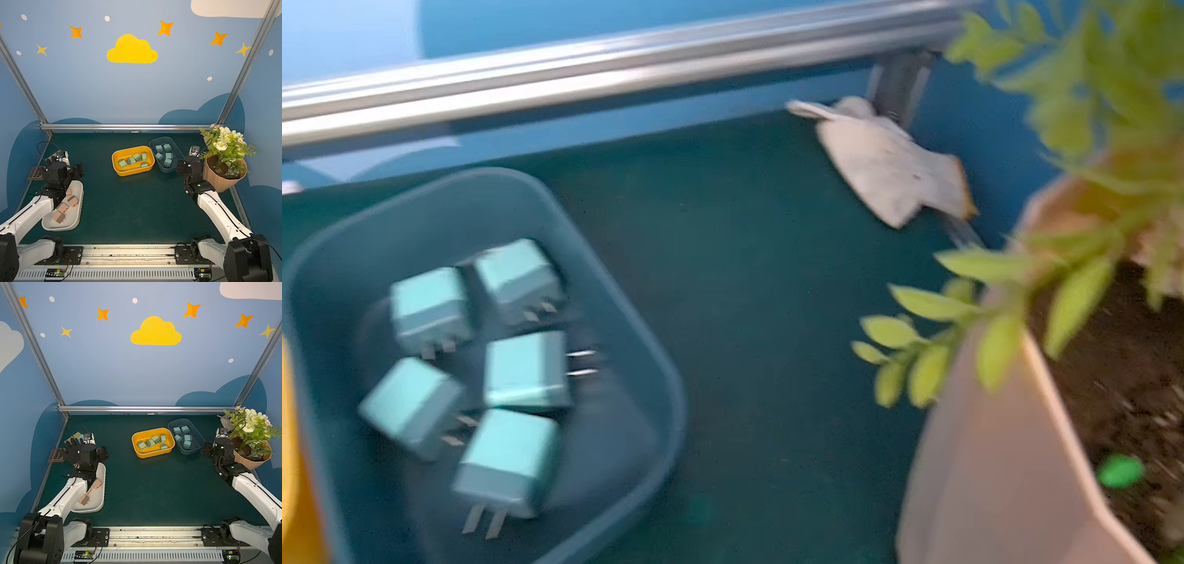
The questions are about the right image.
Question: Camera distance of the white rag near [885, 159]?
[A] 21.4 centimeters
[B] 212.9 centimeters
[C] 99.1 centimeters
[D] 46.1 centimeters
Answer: D

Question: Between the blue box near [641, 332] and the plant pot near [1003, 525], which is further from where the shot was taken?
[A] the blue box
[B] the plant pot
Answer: A

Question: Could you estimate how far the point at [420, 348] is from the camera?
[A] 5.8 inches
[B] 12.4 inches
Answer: B

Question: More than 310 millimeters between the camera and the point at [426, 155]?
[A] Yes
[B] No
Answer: A

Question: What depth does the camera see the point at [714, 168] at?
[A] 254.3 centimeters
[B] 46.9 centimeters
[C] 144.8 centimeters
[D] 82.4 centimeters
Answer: B

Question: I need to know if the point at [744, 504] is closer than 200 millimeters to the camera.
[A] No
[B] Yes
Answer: A

